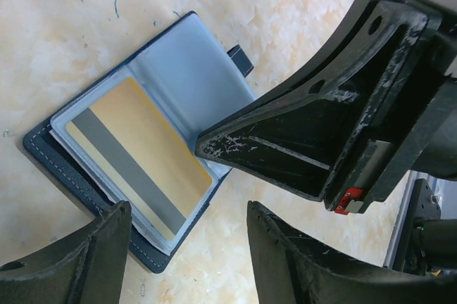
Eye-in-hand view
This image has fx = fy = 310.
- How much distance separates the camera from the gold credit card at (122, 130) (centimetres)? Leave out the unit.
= 17
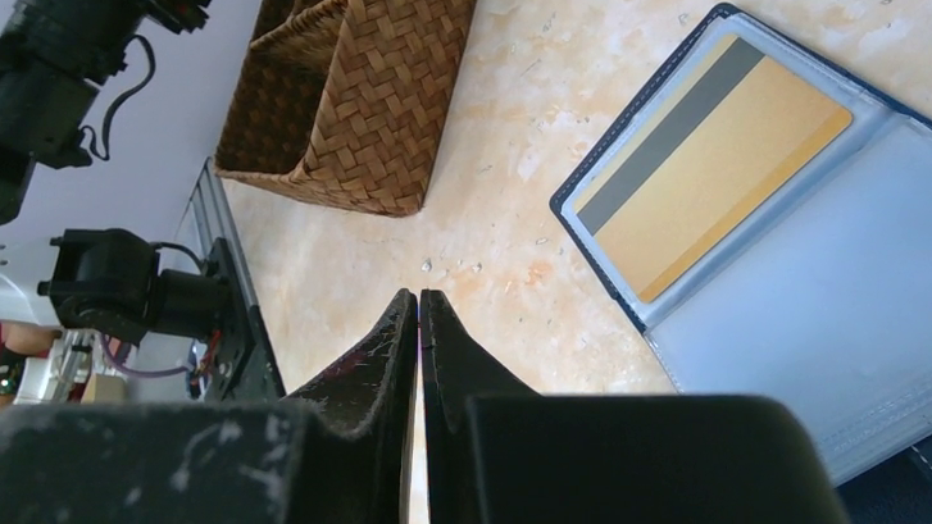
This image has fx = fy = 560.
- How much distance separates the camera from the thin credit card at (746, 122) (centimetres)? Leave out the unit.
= 18
